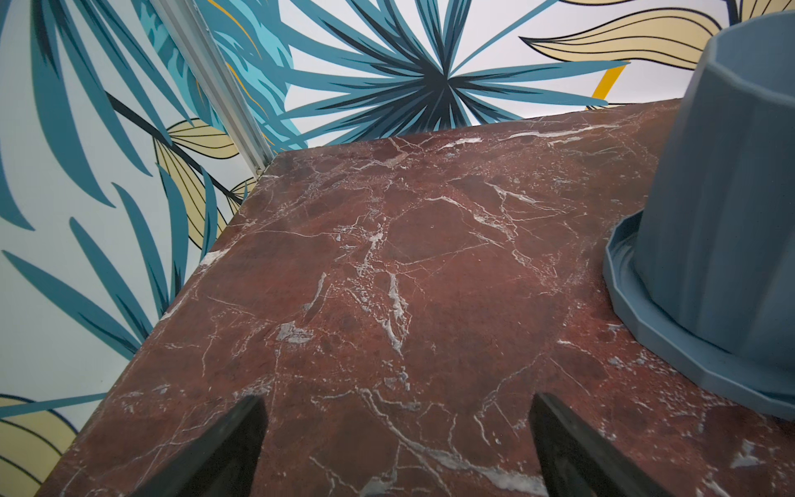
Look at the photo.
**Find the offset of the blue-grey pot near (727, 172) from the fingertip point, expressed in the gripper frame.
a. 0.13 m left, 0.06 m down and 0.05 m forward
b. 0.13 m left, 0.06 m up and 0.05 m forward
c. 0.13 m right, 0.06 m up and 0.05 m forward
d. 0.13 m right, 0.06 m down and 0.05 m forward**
c

